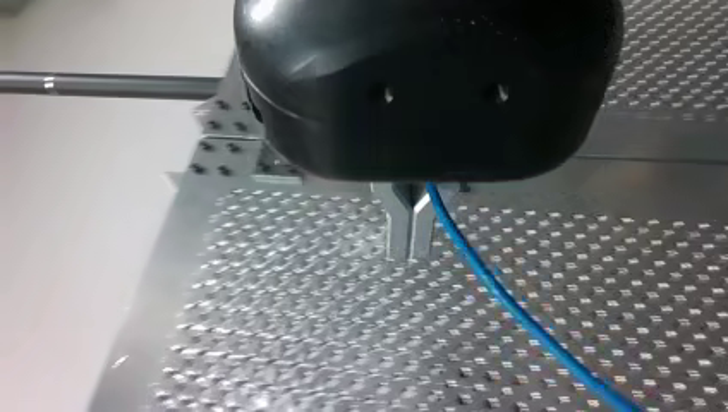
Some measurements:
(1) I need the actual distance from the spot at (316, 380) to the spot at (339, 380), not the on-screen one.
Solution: 1.8 centimetres
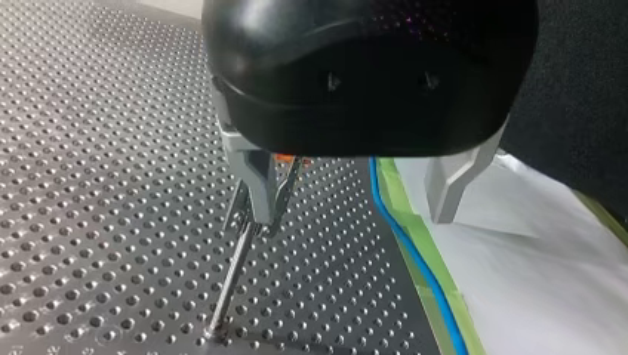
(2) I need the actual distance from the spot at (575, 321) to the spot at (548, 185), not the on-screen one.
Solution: 34.9 centimetres
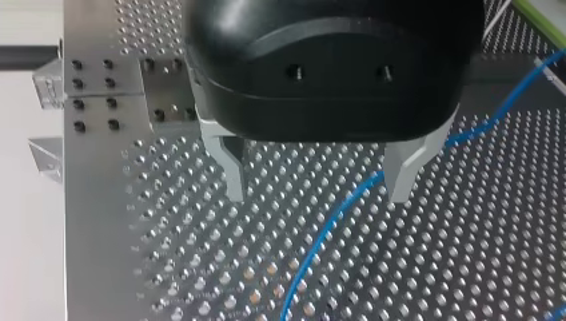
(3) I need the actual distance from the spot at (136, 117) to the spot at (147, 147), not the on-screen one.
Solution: 4.1 centimetres
